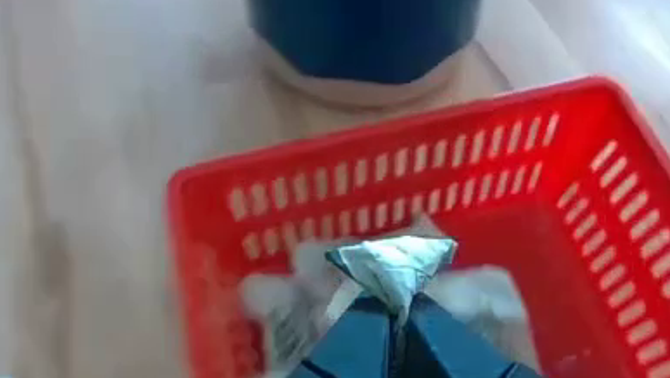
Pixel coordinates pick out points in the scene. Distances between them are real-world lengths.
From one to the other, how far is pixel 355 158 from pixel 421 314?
96 millimetres

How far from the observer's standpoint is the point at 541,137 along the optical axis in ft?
0.655

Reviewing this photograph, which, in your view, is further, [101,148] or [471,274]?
[101,148]

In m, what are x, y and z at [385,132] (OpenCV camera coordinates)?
(0.016, -0.018, 0.180)

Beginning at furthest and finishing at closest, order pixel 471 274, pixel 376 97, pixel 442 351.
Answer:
pixel 376 97 > pixel 471 274 > pixel 442 351

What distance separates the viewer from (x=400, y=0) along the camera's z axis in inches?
7.97

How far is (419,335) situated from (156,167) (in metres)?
0.182

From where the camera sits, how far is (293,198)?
0.191m

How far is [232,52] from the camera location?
10.89 inches

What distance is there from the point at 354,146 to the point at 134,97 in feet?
0.428

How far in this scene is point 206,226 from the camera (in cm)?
18.1

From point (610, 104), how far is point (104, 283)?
0.193 m

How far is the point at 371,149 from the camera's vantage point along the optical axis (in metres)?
0.184

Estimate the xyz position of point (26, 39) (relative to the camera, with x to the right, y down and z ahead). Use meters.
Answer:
(-0.151, -0.073, 0.284)

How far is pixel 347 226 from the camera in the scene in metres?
0.208

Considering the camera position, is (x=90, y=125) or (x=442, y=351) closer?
(x=442, y=351)

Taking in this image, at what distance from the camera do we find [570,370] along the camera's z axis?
190 millimetres

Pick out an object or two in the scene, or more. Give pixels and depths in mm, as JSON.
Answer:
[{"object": "red basket", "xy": [632, 175], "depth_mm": 182}, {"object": "crumpled pale green-and-white sachet", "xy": [392, 262], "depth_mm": 103}]
